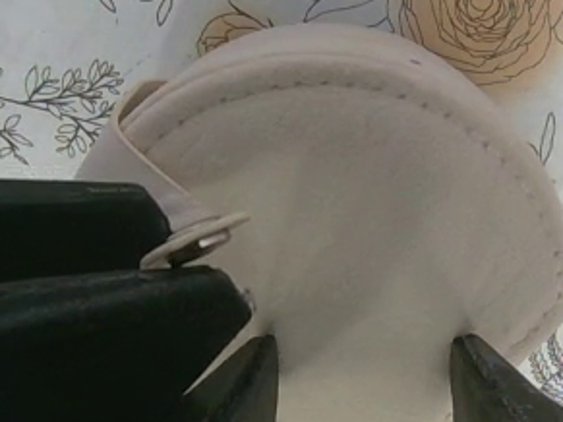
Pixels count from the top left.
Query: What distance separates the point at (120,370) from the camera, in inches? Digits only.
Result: 3.7
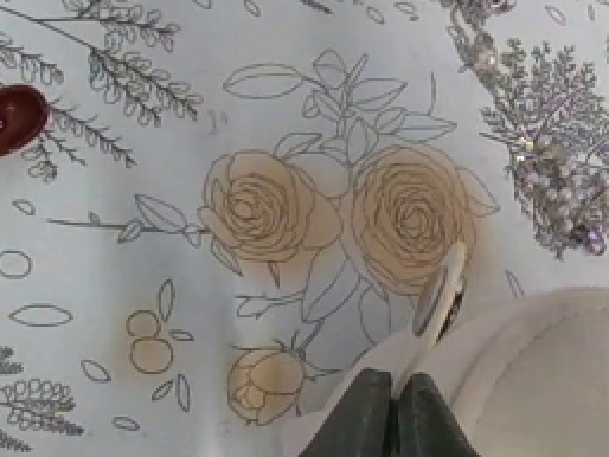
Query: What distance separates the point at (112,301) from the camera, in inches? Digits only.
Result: 7.6
